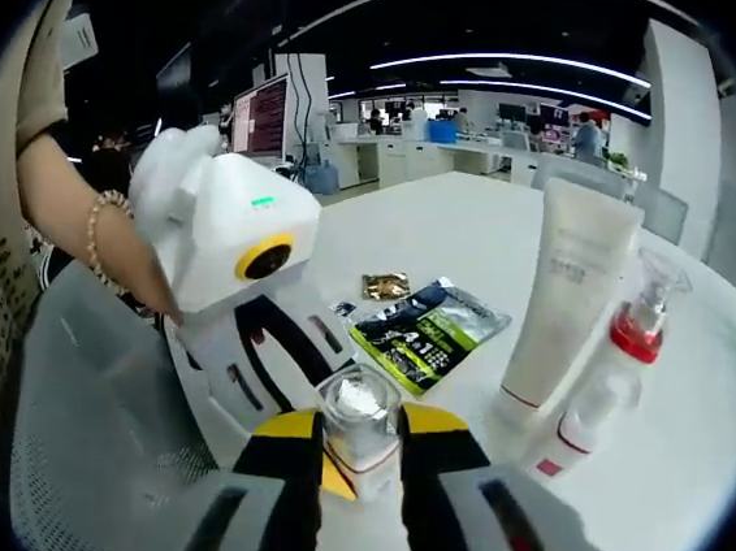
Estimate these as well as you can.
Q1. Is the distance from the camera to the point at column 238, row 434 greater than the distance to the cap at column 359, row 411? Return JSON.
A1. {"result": true}

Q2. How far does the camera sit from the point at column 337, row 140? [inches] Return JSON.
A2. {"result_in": 129.2}

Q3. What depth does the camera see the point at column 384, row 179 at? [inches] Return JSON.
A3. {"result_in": 117.6}

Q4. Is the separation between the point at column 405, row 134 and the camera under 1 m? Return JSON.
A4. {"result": false}

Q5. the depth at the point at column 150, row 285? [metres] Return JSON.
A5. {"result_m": 0.119}

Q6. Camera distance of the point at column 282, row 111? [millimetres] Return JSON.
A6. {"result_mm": 532}

